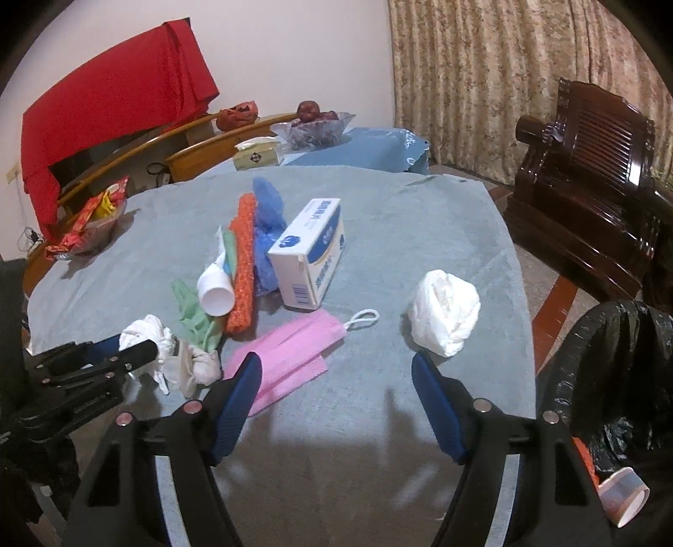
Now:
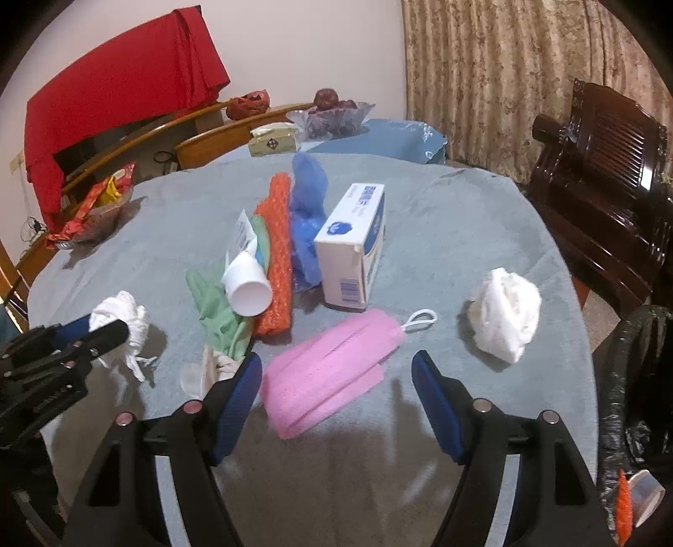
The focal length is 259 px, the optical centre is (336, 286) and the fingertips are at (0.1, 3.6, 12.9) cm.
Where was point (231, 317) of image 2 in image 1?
[203, 317]
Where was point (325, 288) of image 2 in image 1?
[282, 292]
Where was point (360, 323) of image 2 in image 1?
[305, 321]
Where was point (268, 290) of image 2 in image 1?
[231, 294]
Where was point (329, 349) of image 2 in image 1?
[278, 343]
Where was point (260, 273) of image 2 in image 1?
[226, 281]
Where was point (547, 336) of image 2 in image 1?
[488, 332]
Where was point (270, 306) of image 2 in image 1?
[233, 308]
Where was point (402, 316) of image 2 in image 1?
[347, 315]
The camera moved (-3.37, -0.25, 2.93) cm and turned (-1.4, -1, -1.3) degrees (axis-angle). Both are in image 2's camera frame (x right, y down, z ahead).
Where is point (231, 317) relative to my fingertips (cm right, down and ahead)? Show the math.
Same point in image 1: (203, 317)
Lens distortion: too large to triangulate
Depth by eye ≈ 15.7 cm
Right of the camera ≈ -6.8 cm
Down from the camera ≈ 2.0 cm
From the fingertips = (right, down, depth) - fingertips = (-6.8, 2.0, 15.7) - (0.1, 3.6, 12.9) = (-6.9, -1.6, 2.8) cm
If I closed now, would that point be between the fingertips? no
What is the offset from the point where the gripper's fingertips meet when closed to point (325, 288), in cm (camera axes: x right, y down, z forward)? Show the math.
Same point in image 1: (282, 292)
Lens distortion: small
Corrected for the turn = (282, 292) rotated by (1.4, 1, 1.3) degrees = (287, 284)
Parallax in x = 287 - 325 = -38 px
Pixels from centre = 287 - 336 = -49 px
Depth = (focal length × move right - pixels from centre × move ahead) / parallax = (259 × (-3.37) - (-49) × 2.93) / (-38) = (-872.83 - (-143.57)) / (-38) = -729.26 / (-38) = 19.2 cm
Right of the camera = (x - centre x) × depth / focal length = (325 - 336) × 19.2 / 259 = -0.8 cm
Down from the camera = (y - centre y) × depth / focal length = (288 - 286) × 19.2 / 259 = 0.1 cm
From the fingertips = (right, down, depth) - fingertips = (-0.8, 0.1, 19.2) - (0.1, 3.6, 12.9) = (-0.9, -3.5, 6.3) cm
If I closed now, would that point be between the fingertips? no
